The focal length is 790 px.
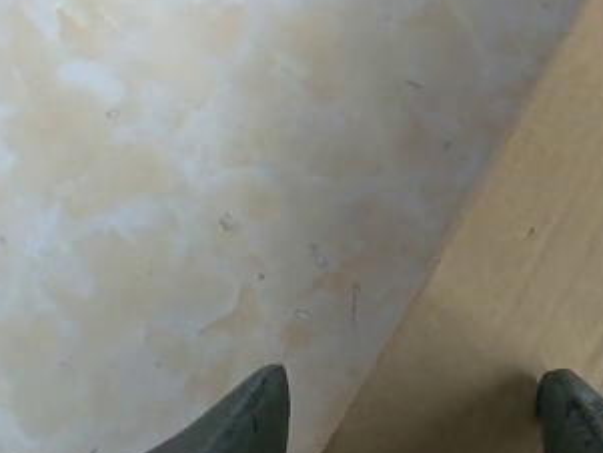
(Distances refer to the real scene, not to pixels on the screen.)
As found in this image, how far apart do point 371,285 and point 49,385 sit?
129mm

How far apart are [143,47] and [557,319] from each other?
0.236m

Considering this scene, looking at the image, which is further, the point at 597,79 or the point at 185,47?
the point at 185,47

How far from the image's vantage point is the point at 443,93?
355 millimetres

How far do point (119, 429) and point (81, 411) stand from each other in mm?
15

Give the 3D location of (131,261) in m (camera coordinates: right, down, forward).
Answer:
(-0.064, 0.014, 0.315)

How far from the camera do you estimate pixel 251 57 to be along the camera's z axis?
34.2 centimetres

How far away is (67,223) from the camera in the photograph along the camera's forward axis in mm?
314

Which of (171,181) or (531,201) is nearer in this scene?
(531,201)

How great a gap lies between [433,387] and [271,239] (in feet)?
0.611

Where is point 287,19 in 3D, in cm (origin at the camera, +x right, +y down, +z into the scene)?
(-0.5, -8.9, 34.9)

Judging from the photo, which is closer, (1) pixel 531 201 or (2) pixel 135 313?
(1) pixel 531 201

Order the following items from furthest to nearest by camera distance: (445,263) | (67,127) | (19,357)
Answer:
(67,127) > (19,357) > (445,263)

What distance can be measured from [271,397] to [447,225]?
0.722ft

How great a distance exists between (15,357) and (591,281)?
0.223 meters

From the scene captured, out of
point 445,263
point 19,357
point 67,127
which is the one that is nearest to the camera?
point 445,263

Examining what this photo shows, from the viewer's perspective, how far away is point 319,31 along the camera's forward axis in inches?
13.80

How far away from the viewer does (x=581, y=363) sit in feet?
0.480

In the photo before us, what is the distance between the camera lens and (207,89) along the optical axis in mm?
336

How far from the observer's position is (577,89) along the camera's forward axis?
16.3cm

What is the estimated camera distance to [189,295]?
0.315 metres

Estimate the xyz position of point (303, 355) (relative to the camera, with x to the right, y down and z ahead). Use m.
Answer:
(0.001, 0.052, 0.317)

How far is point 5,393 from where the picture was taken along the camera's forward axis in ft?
0.971
